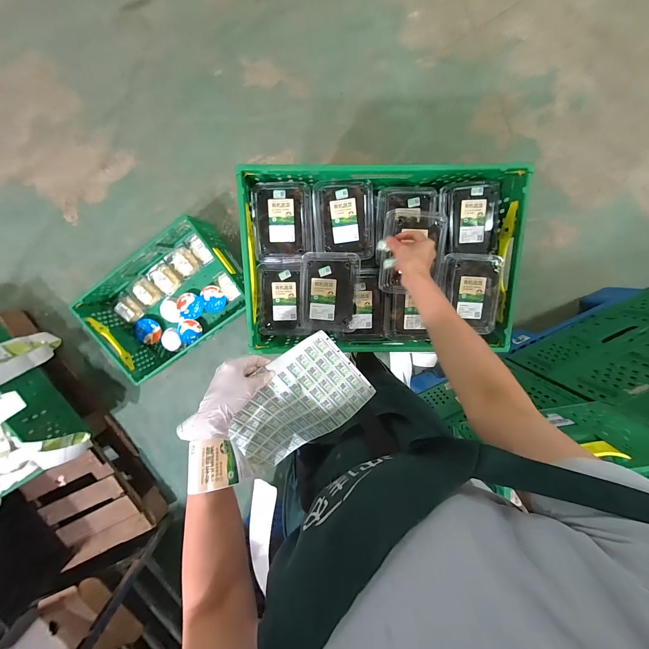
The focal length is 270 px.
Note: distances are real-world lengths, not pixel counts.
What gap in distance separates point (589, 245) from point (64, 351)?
7.742ft

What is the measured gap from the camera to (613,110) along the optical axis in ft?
3.486

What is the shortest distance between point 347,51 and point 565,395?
56.27 inches

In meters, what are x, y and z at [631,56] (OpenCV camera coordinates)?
(1.100, -0.960, 0.980)

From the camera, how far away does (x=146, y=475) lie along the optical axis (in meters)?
1.360

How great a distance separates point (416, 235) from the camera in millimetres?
500

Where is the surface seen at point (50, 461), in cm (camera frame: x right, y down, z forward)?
(-101.6, 50.8, 101.5)

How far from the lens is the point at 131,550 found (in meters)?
1.304

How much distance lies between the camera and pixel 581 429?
0.610m

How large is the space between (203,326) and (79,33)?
44.73 inches

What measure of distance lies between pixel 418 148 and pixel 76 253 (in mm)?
1518

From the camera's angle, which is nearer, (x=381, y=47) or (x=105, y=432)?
(x=381, y=47)

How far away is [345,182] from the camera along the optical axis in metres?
0.605

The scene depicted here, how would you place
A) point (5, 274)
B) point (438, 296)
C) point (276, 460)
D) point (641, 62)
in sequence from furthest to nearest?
1. point (5, 274)
2. point (641, 62)
3. point (276, 460)
4. point (438, 296)

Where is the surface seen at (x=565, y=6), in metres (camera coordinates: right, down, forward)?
(0.838, -1.105, 0.953)

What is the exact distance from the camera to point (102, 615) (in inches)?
40.56

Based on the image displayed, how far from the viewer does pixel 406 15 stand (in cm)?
98.8

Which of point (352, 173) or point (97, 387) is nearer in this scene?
point (352, 173)

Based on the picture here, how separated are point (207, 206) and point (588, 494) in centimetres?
131.1

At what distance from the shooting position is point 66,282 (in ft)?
3.992

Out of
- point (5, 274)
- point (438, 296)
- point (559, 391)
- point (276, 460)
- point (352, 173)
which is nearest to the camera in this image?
point (438, 296)

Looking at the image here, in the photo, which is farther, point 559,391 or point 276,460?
point 559,391

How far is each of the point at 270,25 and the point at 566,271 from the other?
5.037 ft
